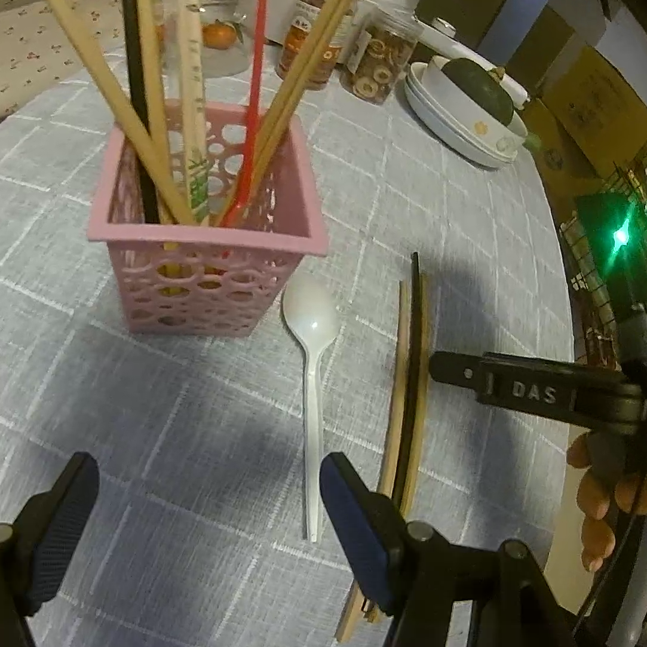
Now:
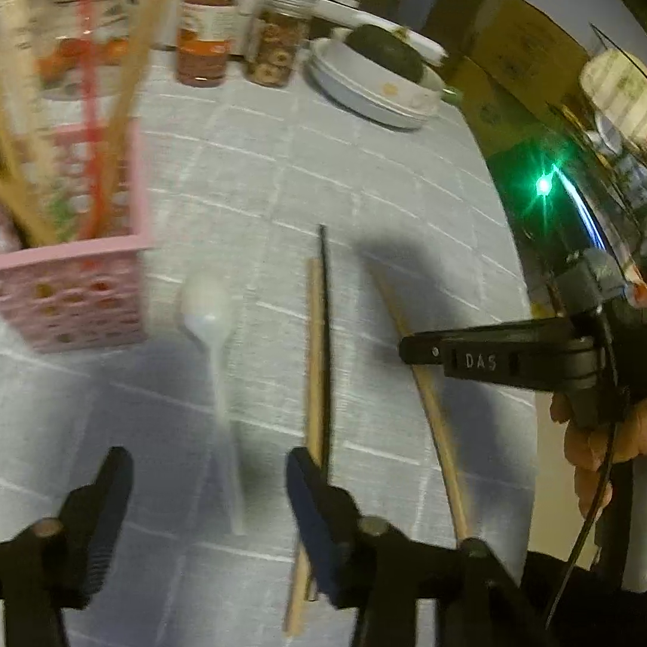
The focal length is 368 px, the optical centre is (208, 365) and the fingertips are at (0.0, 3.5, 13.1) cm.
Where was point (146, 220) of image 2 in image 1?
[315, 226]
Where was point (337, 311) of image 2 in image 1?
[425, 338]
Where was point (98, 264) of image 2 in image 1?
[251, 257]
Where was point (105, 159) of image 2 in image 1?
[256, 148]
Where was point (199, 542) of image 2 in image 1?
[272, 544]
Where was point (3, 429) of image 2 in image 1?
[82, 405]
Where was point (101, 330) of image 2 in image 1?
[213, 319]
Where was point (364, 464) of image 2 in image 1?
[426, 487]
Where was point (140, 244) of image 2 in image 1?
[310, 247]
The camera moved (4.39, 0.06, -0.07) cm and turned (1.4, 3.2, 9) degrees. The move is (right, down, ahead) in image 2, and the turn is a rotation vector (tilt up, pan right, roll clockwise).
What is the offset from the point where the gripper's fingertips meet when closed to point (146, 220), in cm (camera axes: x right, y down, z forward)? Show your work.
Same point in image 1: (315, 226)
Lens distortion: too large to triangulate
Depth ≈ 11.7 cm
Right of the camera ≈ -2.1 cm
Down from the camera ≈ -4.9 cm
Offset = (right, down, depth) - fingertips = (-2.1, -4.9, 11.7) - (0.0, 3.5, 13.1) = (-2.1, -8.4, -1.4) cm
Would the fingertips close on that exact spot? no
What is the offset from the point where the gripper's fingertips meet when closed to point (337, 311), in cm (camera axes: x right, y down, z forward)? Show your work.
Same point in image 1: (425, 338)
Lens distortion: too large to triangulate
Depth ≈ 23.1 cm
Right of the camera ≈ 8.6 cm
Down from the camera ≈ -3.6 cm
Offset = (right, down, depth) - fingertips = (8.6, -3.6, 23.1) - (0.0, 3.5, 13.1) = (8.6, -7.1, 10.0) cm
Would the fingertips close on that exact spot? no
